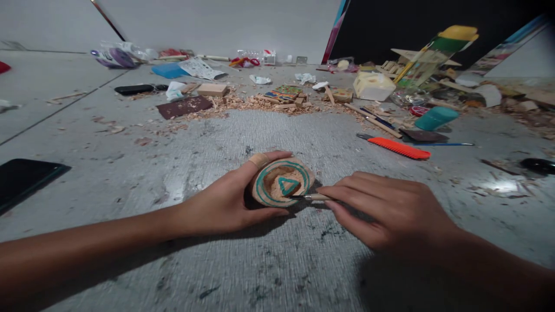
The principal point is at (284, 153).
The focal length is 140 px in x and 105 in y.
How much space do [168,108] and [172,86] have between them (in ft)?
0.287

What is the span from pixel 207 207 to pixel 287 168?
10.7cm

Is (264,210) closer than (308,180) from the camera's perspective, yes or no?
Yes

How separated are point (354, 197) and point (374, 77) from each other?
514 millimetres

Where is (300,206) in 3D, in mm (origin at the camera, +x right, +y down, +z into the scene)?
(24, 105, 210)

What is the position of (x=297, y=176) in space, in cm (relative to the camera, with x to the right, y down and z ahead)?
(1.8, 4.3, 19.8)

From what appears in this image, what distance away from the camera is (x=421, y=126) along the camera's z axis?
0.375m

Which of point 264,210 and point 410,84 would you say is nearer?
point 264,210

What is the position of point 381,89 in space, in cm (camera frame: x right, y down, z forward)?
(29.9, -26.5, 43.5)

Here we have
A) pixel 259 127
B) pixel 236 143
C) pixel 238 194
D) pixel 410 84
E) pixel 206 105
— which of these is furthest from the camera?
pixel 410 84

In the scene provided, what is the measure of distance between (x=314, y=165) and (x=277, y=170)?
0.337ft

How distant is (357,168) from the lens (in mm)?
269

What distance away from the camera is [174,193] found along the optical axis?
0.210m

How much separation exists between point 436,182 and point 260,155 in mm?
335

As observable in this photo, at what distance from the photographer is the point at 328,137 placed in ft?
1.061

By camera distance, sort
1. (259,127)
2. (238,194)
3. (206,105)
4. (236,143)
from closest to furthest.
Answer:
(238,194) → (236,143) → (259,127) → (206,105)

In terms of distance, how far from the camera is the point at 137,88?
40.0cm

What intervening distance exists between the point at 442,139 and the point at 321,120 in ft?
0.993

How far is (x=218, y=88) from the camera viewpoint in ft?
1.337

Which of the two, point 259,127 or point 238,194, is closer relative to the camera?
point 238,194

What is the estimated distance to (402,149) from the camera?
0.972 ft

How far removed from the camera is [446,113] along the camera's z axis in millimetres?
354

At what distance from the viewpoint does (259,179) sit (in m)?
0.165
